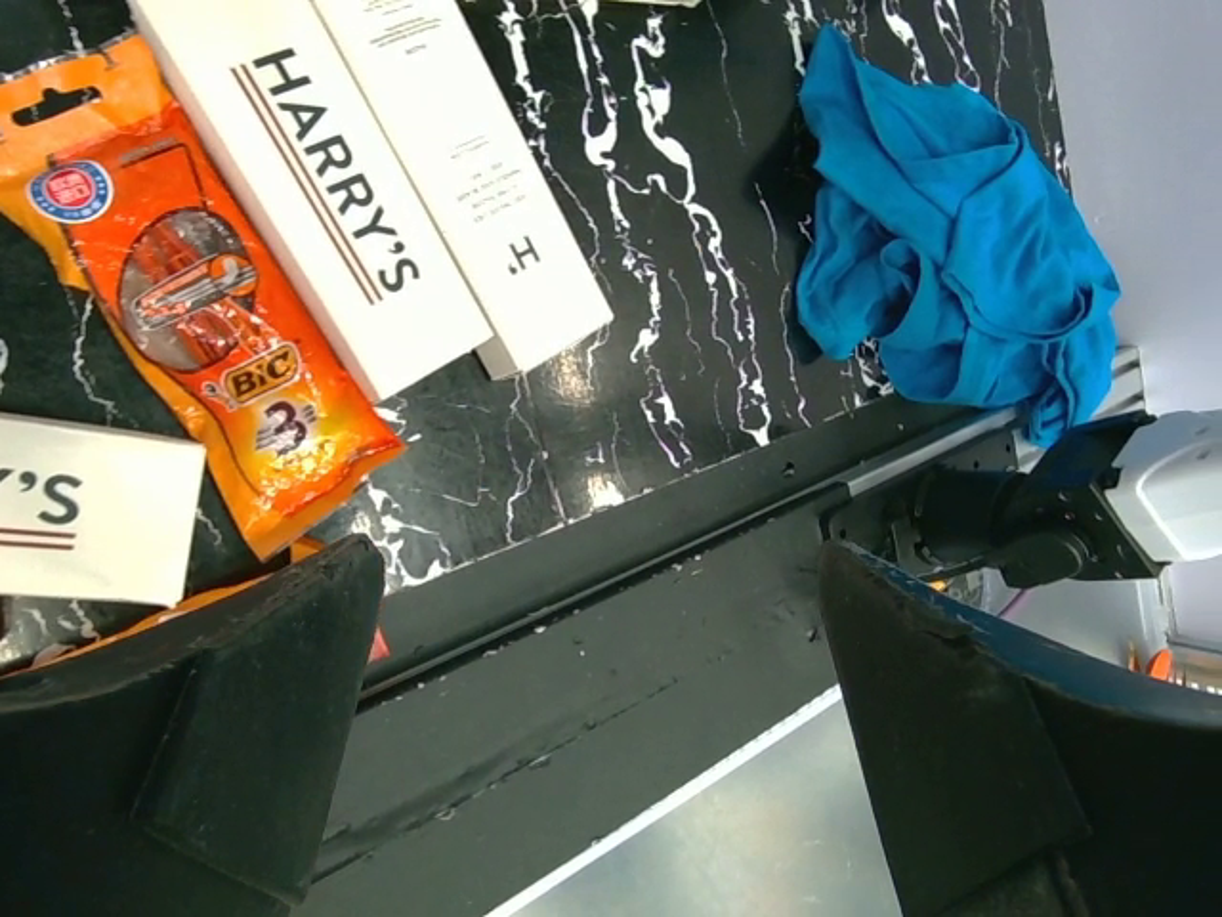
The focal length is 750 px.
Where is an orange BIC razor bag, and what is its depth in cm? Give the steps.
Position in the image: (111, 182)
Endpoints: (115, 332), (258, 240)
Size in pixels = sqrt((258 - 115)^2 + (332 - 240)^2) = 170 px
True size ≈ 6.0 cm
Distance from the camera = focal length * true size / size in pixels = 750 * 6.0 / 170 = 26.5 cm
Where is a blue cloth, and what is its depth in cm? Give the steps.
Position in the image: (957, 256)
Endpoints: (889, 376), (1005, 118)
Size in pixels = sqrt((1005 - 889)^2 + (376 - 118)^2) = 283 px
True size ≈ 17.0 cm
Distance from the camera = focal length * true size / size in pixels = 750 * 17.0 / 283 = 45.1 cm
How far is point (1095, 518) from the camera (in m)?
0.37
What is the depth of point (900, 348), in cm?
47.3
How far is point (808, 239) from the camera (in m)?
0.46
